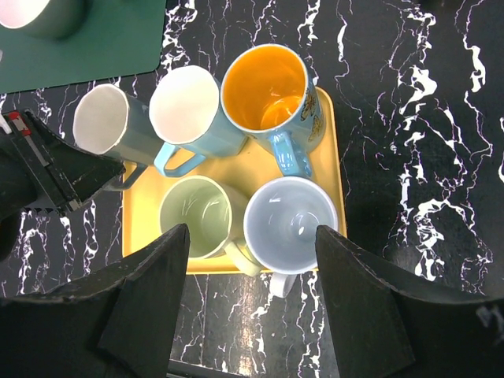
Question: The yellow tray at pixel (246, 171) won't move. To reach it, does the mug at pixel (268, 94) go up or down in the image?
Answer: down

Question: Assess: does a 150 millimeters forward motion of the gripper take the fingertips past the yellow tray at pixel (246, 171)? (Y/N)
Answer: N

Question: So in this frame, is the gripper off to the right or the left of the mug at pixel (268, 94)?
Answer: left

